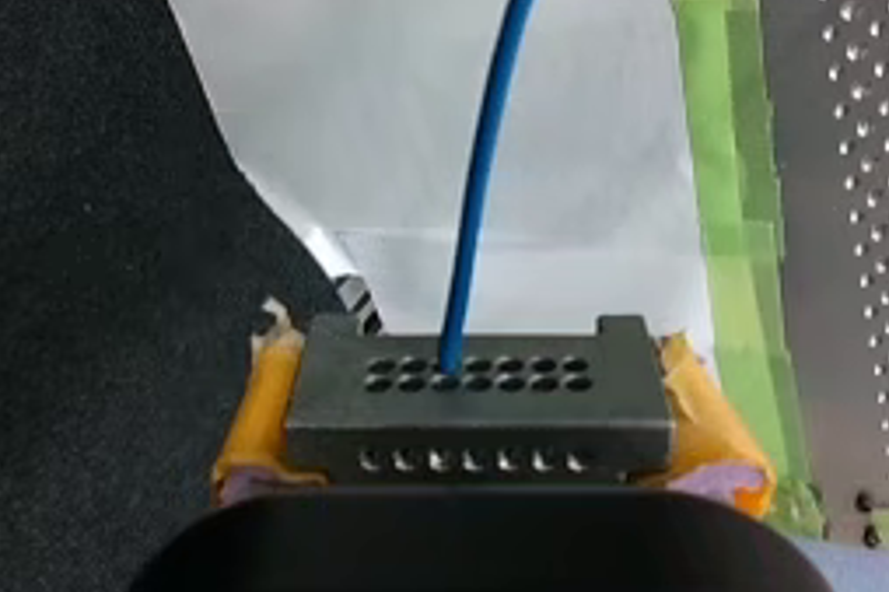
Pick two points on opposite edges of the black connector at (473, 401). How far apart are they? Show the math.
Real size ≈ 4.0 cm
Edges: (292, 401), (663, 401)
Size in the image = 663 - 292 = 371 px
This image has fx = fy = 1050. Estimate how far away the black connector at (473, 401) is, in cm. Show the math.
Distance from the camera = focal length · real size / size in the image = 1050 · 4.0 / 371 = 11.3 cm
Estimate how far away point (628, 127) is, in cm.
56.2
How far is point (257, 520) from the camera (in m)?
0.083
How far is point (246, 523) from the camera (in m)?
0.083
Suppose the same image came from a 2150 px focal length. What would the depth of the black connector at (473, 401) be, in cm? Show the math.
Distance from the camera = focal length · real size / size in the image = 2150 · 4.0 / 371 = 23.2 cm
